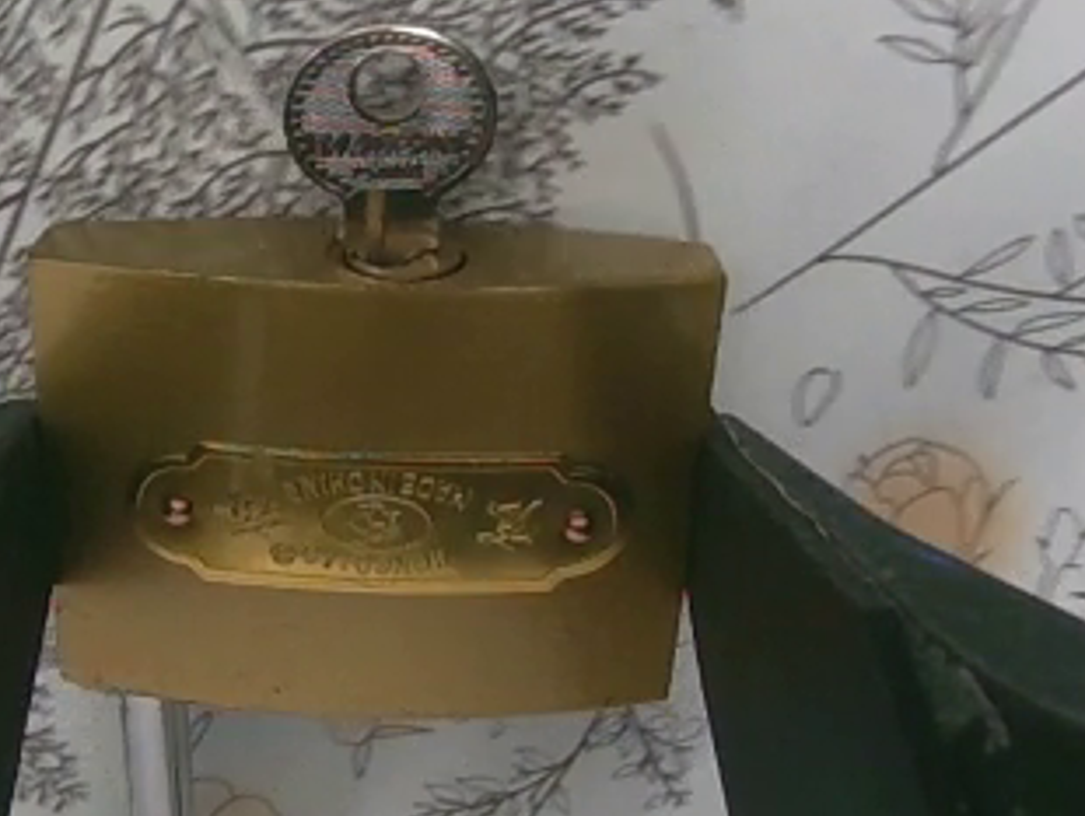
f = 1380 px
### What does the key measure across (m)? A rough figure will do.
0.02 m

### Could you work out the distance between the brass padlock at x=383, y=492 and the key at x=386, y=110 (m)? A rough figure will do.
0.04 m

